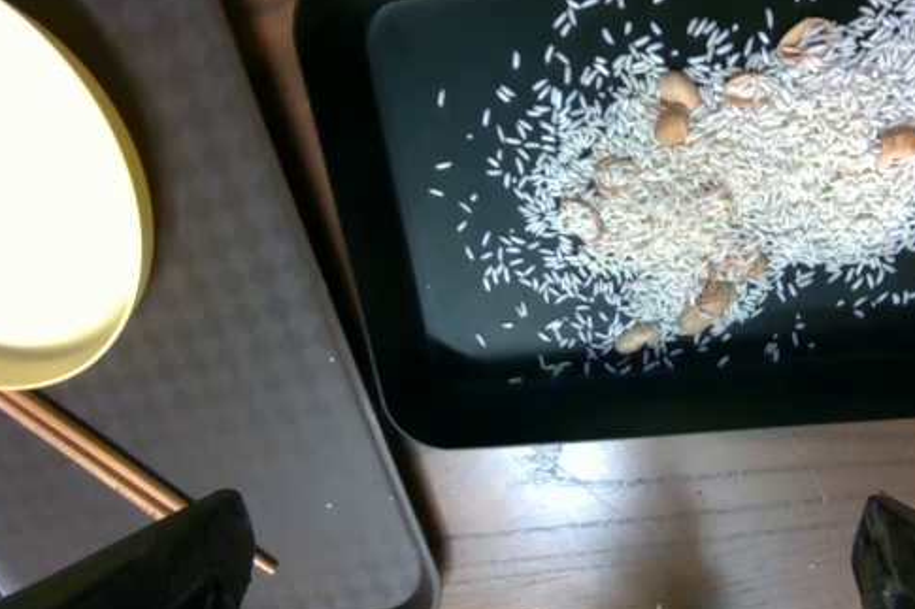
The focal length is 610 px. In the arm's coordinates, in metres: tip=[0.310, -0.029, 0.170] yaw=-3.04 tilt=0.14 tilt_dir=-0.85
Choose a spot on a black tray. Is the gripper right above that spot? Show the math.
Black tray: at (910, 362)
Going straight down, the gripper lands at: (581, 275)
Gap right in the image ≈ 0.141 m
Gap up in the image ≈ -0.034 m
Image right, in the arm's axes = (cos(yaw), sin(yaw)) = (cos(-3.04), sin(-3.04)) = (-0.995, -0.101)
Image up, in the arm's axes = (-sin(yaw), cos(yaw)) = (0.101, -0.995)
Move = gap right * image right + gap up * image up = 0.141 * (-0.995, -0.101) + (-0.034) * (0.101, -0.995) = (-0.144, 0.020) m
Goal = tip + move = (0.310, -0.029) + (-0.144, 0.020) = (0.166, -0.009) m
Distance to move = sqrt((-0.144)^2 + 0.020^2) = 0.145 m
Lined up (within 0.02 m)? 0.145 >= 0.02, so no
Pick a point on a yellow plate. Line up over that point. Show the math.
Yellow plate: at (49, 215)
Going straight down, the gripper lands at: (581, 275)
Gap right in the image ≈ -0.247 m
Gap up in the image ≈ 0.023 m
Image right, in the arm's axes = (cos(yaw), sin(yaw)) = (cos(-3.04), sin(-3.04)) = (-0.995, -0.101)
Image up, in the arm's axes = (-sin(yaw), cos(yaw)) = (0.101, -0.995)
Move = gap right * image right + gap up * image up = -0.247 * (-0.995, -0.101) + 0.023 * (0.101, -0.995) = (0.248, 0.002) m
Goal = tip + move = (0.310, -0.029) + (0.248, 0.002) = (0.558, -0.027) m
Distance to move = sqrt(0.248^2 + 0.002^2) = 0.248 m
Lined up to begin with (within 0.02 m)? 0.248 >= 0.02, so no
